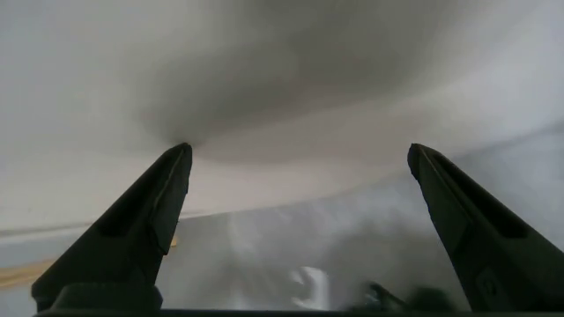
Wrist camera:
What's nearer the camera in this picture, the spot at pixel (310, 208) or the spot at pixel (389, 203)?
the spot at pixel (389, 203)
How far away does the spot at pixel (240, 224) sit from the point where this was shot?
102.4 centimeters
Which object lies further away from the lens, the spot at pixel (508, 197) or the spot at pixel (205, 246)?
the spot at pixel (205, 246)
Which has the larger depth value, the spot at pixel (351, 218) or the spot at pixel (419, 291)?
the spot at pixel (351, 218)
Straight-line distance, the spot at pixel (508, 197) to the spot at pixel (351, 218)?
35.5 centimeters
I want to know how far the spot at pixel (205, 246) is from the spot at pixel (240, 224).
15.2 centimeters
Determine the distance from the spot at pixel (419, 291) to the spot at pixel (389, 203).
21.4 centimeters
